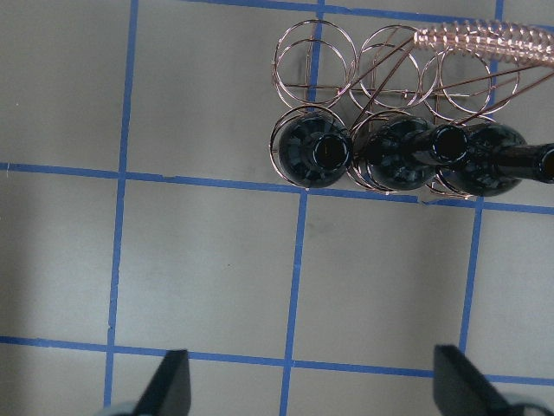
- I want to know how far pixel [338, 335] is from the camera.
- 54.9 centimeters.
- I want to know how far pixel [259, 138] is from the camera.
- 53.1 centimeters.
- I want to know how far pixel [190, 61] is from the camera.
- 52.4 centimeters.
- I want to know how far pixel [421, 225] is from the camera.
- 54.0 centimeters.
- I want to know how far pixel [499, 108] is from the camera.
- 51.1 centimeters.
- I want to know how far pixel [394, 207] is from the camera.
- 53.8 centimeters.
